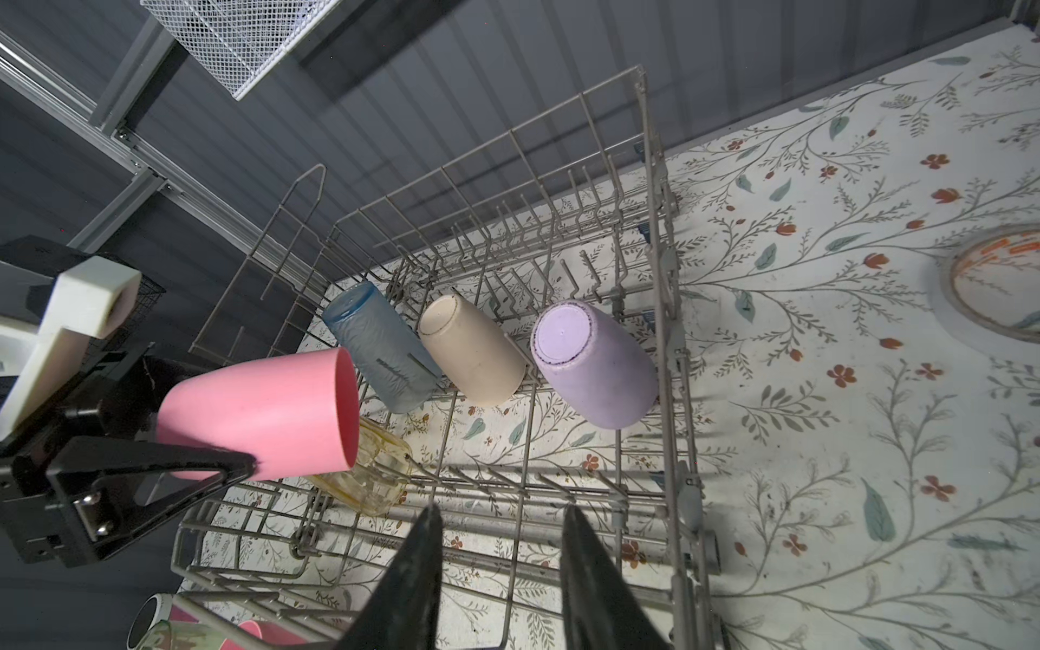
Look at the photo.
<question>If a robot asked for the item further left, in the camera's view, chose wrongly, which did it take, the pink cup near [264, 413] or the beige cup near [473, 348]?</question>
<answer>the beige cup</answer>
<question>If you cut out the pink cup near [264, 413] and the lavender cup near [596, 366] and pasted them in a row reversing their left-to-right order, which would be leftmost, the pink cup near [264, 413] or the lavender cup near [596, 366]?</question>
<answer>the lavender cup</answer>
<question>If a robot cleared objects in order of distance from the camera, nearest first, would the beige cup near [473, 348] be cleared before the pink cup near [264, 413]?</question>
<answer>no</answer>
